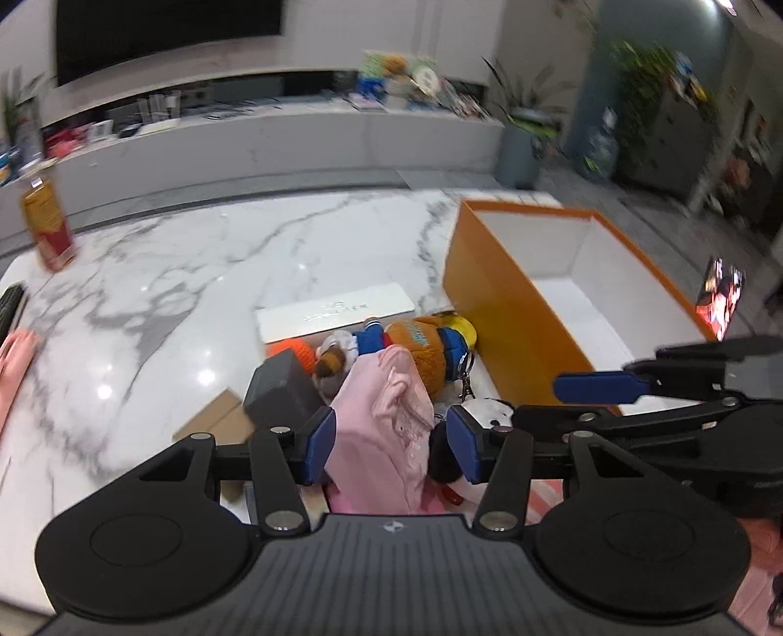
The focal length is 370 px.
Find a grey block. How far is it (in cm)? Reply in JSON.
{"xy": [280, 392], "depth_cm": 20.6}
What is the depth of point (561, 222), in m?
0.440
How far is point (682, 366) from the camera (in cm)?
14.2
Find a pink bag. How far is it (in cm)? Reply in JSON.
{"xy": [386, 415], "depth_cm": 20.8}
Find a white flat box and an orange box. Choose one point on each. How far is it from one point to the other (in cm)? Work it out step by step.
White flat box: at (337, 311), depth ≈ 36.3 cm
Orange box: at (494, 304), depth ≈ 34.4 cm
Offset in the image plane ≈ 15.3 cm
Depth offset = 36.3 - 34.4 = 1.9 cm
Total distance = sqrt(offset in the image plane^2 + depth offset^2) = sqrt(15.3^2 + 1.9^2) = 15.4 cm
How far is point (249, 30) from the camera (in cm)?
118.1
